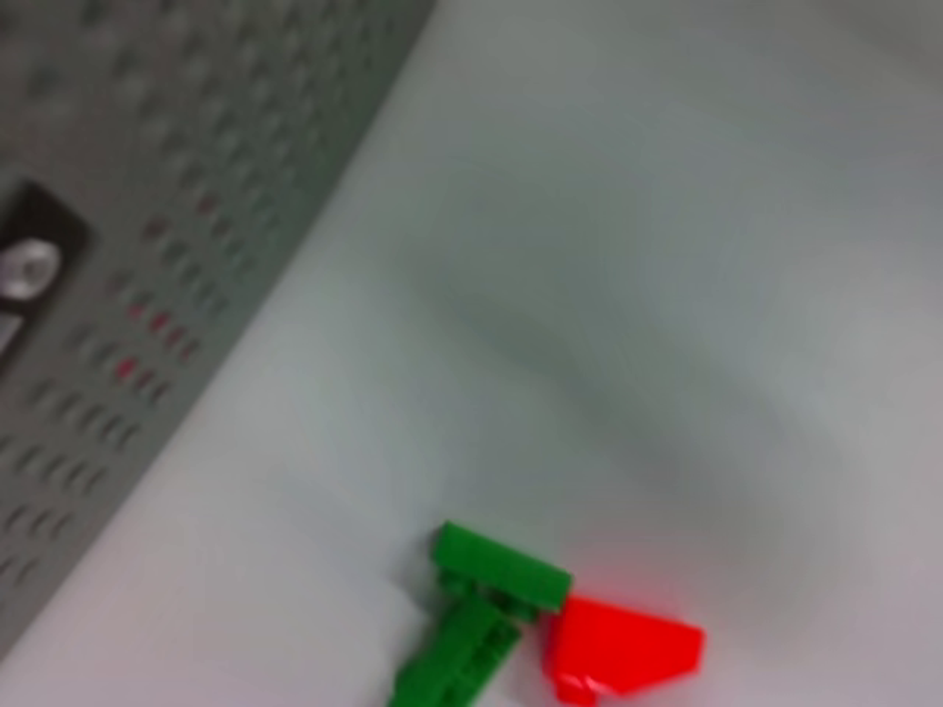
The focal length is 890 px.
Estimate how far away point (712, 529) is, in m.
0.221
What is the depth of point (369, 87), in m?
0.205
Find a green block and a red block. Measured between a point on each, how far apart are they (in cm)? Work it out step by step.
Green block: pixel (481, 619), depth ≈ 20.0 cm
Red block: pixel (625, 656), depth ≈ 19.9 cm
Offset in the image plane ≈ 3.3 cm
Depth offset = 20.0 − 19.9 = 0.1 cm
Total distance = √(offset in the image plane² + depth offset²) = √(3.3² + 0.1²) = 3.3 cm
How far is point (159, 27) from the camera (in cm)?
11.3
